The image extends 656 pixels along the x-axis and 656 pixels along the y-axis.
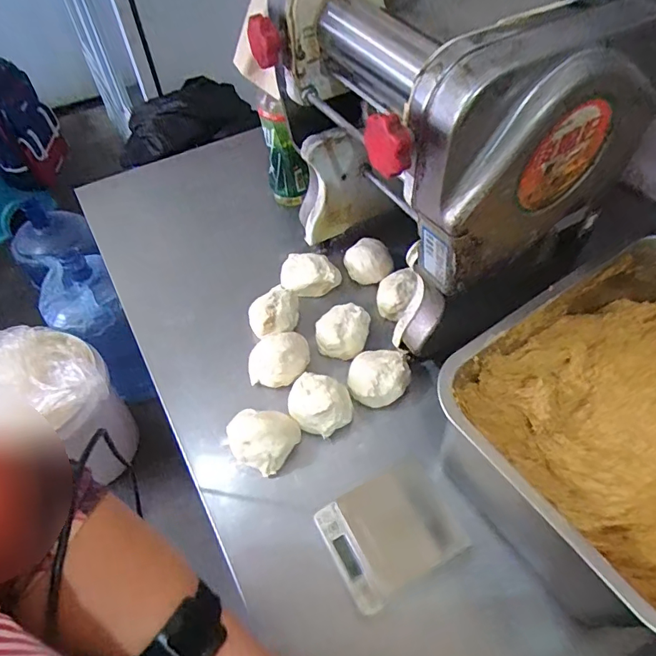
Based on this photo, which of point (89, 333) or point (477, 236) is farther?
point (89, 333)

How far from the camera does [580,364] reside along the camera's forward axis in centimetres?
49.5

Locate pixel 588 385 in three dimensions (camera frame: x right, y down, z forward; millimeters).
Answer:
(264, 59, 489)

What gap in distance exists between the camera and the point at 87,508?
0.314 metres

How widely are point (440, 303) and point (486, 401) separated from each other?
113mm

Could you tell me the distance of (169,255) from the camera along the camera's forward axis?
0.971 meters

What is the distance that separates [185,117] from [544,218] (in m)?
1.050

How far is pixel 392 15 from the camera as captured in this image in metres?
0.499

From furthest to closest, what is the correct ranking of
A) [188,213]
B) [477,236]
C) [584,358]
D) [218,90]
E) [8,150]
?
[8,150]
[218,90]
[188,213]
[584,358]
[477,236]

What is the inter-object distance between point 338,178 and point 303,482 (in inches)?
15.27

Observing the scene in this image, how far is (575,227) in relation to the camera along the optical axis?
0.538 metres

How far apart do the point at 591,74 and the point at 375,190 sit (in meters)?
0.366

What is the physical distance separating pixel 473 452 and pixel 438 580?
0.128 metres

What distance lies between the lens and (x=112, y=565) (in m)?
0.306

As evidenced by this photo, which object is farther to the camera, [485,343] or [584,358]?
[584,358]

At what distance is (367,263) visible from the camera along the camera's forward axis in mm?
668

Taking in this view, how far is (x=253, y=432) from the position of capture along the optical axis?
0.513 meters

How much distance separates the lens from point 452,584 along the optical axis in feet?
1.480

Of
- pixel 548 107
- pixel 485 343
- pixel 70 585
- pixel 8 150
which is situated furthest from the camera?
pixel 8 150

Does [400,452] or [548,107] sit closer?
[548,107]

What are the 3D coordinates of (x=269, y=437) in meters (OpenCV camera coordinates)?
(-0.062, 0.116, 0.508)

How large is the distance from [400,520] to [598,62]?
420mm

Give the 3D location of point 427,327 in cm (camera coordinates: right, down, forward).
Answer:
(11.3, 0.0, 54.3)
